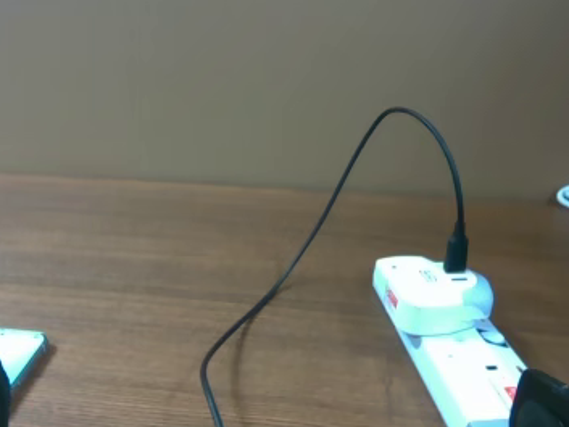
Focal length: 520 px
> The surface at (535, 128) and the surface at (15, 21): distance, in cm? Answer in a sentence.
The distance of the surface at (535, 128) from the surface at (15, 21) is about 60.4 cm.
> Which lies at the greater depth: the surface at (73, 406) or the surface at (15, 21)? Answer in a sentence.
Looking at the surface at (73, 406) and the surface at (15, 21), the one further back is the surface at (15, 21).
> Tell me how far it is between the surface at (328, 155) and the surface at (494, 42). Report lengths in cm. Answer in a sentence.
The surface at (328, 155) and the surface at (494, 42) are 21.7 cm apart.
